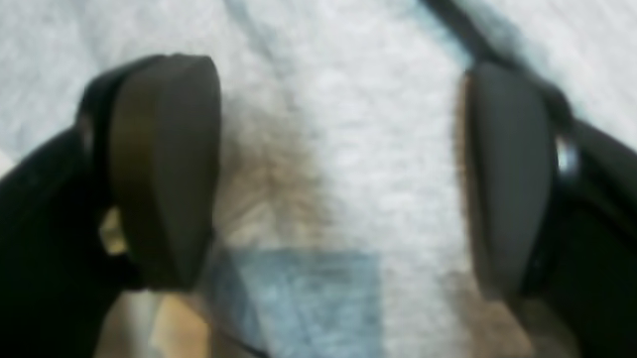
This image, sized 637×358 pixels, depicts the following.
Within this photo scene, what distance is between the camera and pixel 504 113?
0.303ft

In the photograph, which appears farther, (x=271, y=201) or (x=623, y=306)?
(x=271, y=201)

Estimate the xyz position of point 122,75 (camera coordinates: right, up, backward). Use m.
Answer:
(-0.032, 0.017, -0.089)

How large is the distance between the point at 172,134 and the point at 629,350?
0.07 m

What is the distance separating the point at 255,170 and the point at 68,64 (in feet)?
0.19

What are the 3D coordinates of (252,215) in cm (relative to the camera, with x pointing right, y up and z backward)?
(-1.4, -0.8, -11.9)

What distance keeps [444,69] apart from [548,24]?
23mm

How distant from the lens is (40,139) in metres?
0.14

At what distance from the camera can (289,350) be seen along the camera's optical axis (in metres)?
0.12

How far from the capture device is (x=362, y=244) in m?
0.12

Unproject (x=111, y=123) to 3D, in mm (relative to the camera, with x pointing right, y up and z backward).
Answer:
(-31, 9, -83)

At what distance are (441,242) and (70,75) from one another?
0.10 meters

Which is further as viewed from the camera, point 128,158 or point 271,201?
point 271,201

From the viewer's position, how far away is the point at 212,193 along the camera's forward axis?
0.386ft

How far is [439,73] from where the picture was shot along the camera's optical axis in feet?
0.39

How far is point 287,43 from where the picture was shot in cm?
11.9

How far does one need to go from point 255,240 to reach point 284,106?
3.0cm

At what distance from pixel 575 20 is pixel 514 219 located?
4.7 cm

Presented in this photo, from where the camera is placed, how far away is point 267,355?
0.12 metres

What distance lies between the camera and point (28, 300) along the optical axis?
0.07 meters

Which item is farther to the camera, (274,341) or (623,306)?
(274,341)
